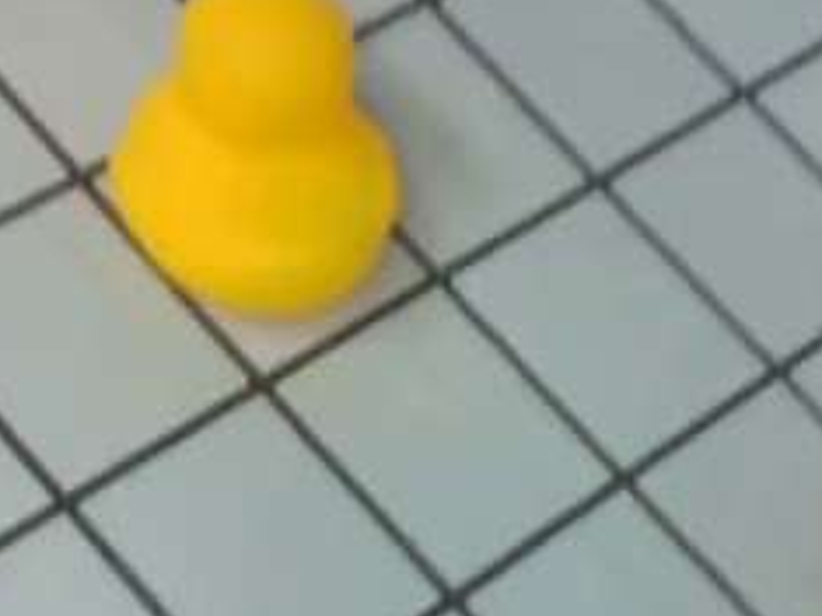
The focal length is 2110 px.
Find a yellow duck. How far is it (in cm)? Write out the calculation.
Position in the image: (260, 187)
Edge pixels: (199, 296), (342, 11)
Span in the image = √((342 - 199)² + (296 - 11)²) = 319 px
Real span ≈ 5.3 cm
Depth = focal length · real span / span in the image = 2110 · 5.3 / 319 = 35.1 cm
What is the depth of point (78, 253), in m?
0.362
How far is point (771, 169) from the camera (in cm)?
40.9
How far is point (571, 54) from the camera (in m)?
0.411
